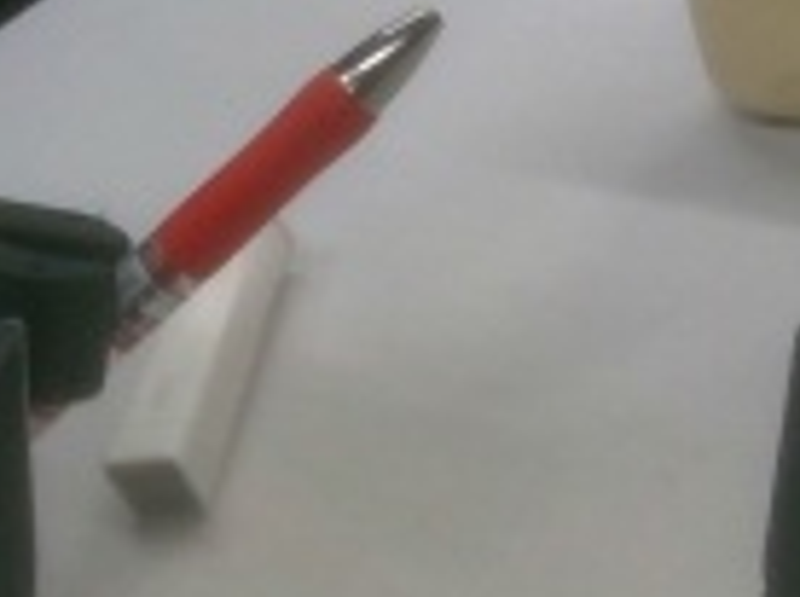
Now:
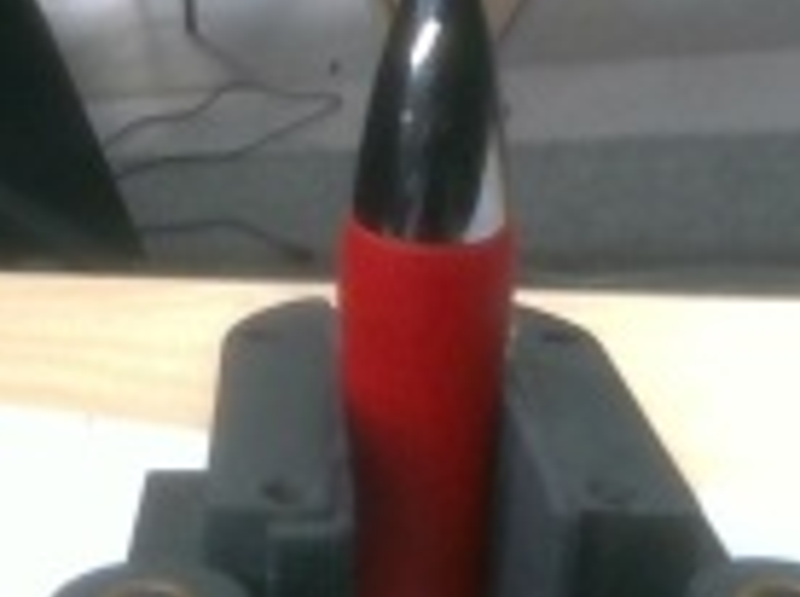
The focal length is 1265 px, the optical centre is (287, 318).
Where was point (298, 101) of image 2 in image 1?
out of view
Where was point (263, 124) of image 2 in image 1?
out of view
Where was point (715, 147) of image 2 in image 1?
out of view
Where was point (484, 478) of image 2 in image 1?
on the gripper
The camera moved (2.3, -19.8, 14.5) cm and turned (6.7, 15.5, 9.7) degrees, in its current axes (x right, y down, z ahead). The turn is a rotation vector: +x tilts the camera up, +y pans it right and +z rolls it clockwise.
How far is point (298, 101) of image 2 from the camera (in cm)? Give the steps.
In image 1: out of view, so can't triangulate
Depth by eye ≈ 204.6 cm
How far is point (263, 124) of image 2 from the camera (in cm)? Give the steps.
In image 1: out of view, so can't triangulate
Depth by eye ≈ 202.5 cm
